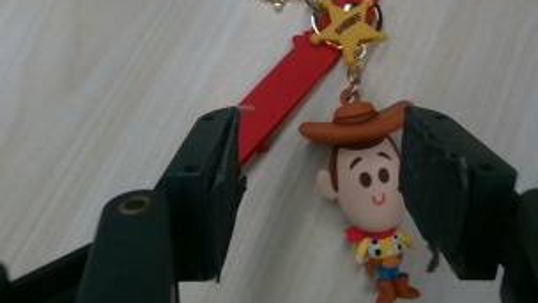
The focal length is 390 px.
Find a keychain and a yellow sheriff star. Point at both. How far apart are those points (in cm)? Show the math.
Keychain: pixel (360, 183), depth ≈ 12.7 cm
Yellow sheriff star: pixel (349, 32), depth ≈ 15.2 cm
Offset in the image plane ≈ 5.5 cm
Depth offset = 15.2 − 12.7 = 2.5 cm
Total distance = √(offset in the image plane² + depth offset²) = √(5.5² + 2.5²) = 6.0 cm
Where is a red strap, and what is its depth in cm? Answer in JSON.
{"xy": [269, 101], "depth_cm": 14.9}
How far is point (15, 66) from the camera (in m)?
0.169
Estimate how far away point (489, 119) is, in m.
0.154
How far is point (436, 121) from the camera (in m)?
0.090
